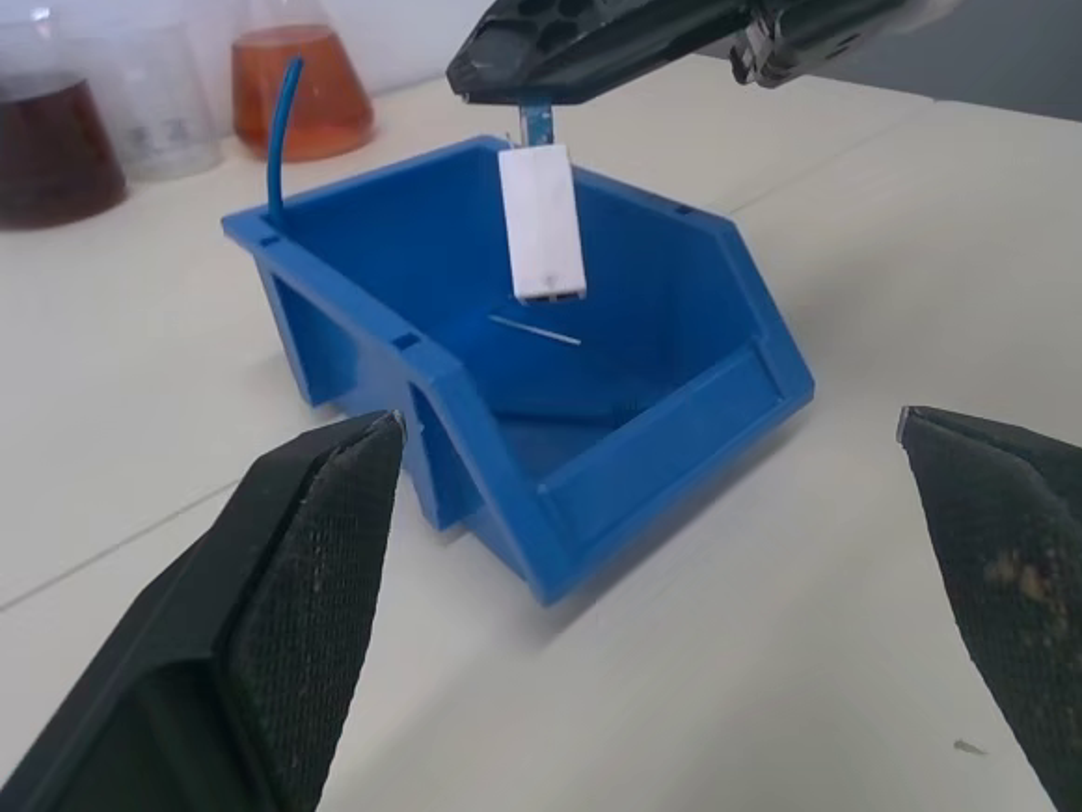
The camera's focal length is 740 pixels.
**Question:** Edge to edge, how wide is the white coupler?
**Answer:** A gripper closing on the white coupler needs an opening of about 1.7 cm.

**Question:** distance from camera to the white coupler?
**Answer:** The depth of the white coupler is 17.4 cm.

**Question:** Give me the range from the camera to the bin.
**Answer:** In camera coordinates, the bin has a depth of 21.1 cm.

